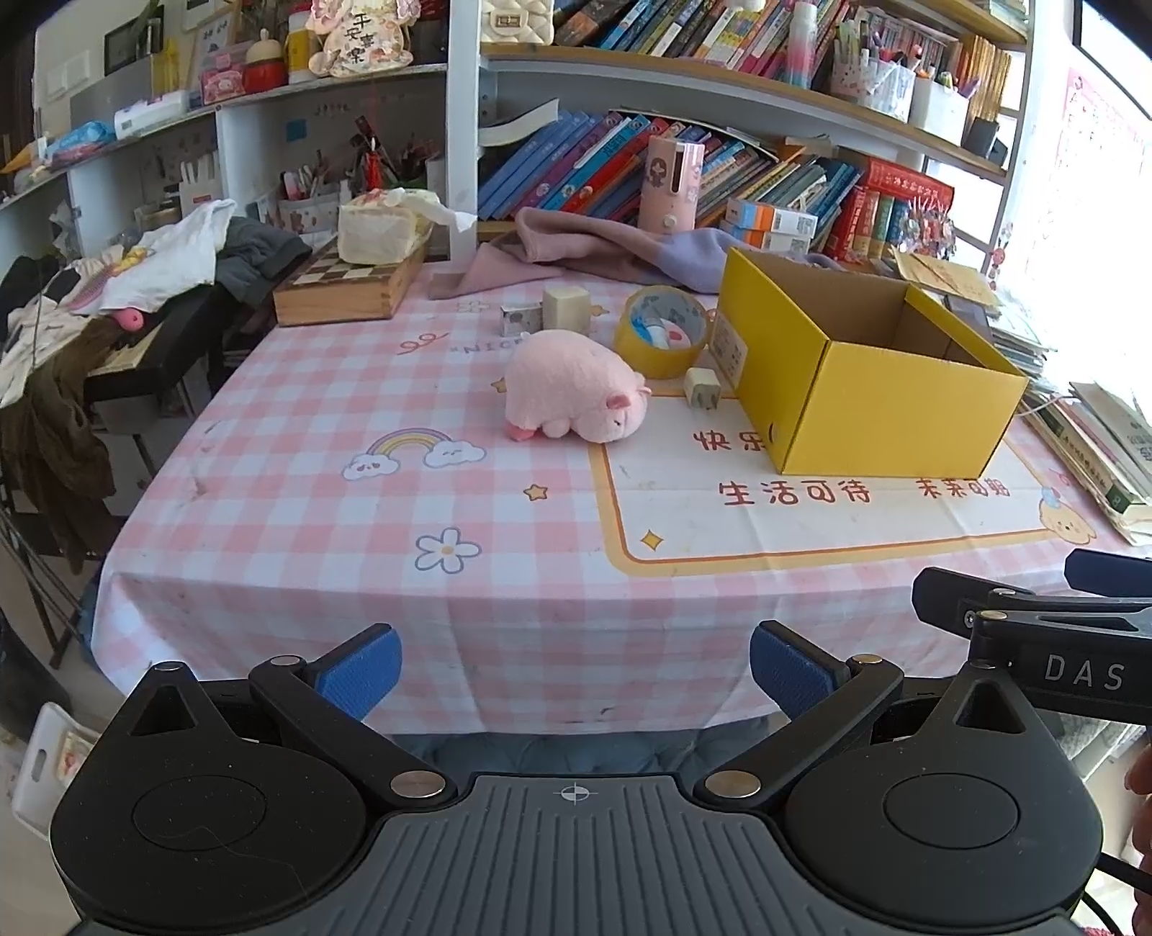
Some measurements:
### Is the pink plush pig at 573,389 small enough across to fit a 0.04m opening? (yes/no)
no

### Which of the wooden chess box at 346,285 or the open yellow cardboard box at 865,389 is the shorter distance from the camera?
The open yellow cardboard box is closest.

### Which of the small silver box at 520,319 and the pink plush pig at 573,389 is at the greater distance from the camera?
It would be the small silver box.

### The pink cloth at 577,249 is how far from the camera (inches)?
26in.

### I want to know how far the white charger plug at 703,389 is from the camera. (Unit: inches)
Estimated at 18in.

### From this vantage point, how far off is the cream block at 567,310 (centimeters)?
It's roughly 51cm from the lens.

